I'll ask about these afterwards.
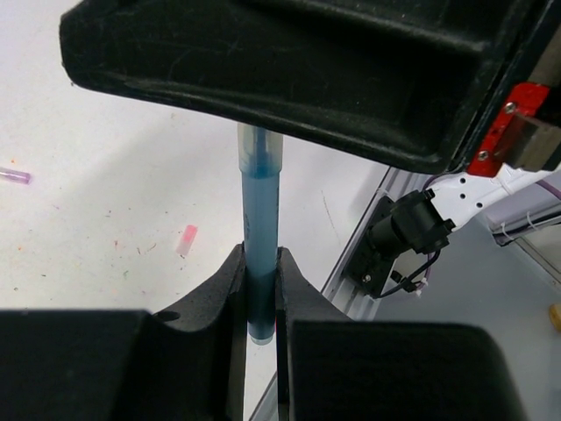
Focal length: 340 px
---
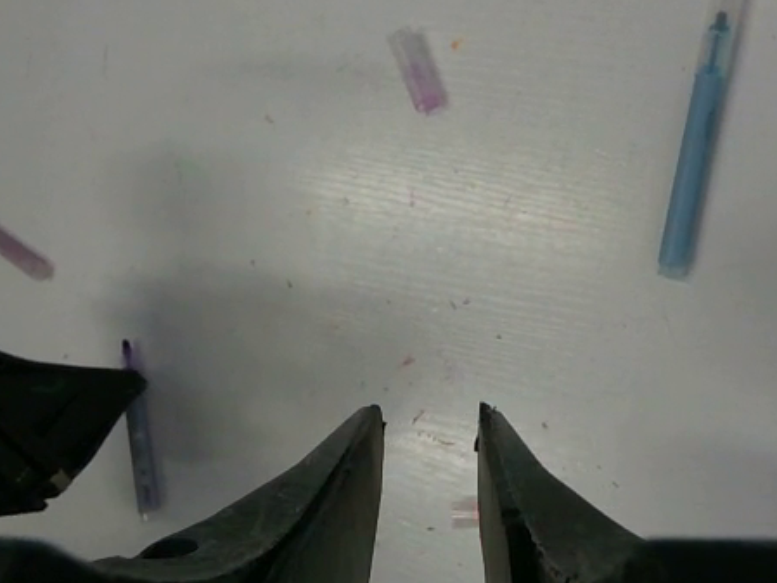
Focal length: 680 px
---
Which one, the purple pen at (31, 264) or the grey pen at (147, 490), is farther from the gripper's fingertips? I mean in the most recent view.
purple pen
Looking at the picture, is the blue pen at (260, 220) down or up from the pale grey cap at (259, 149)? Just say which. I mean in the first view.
down
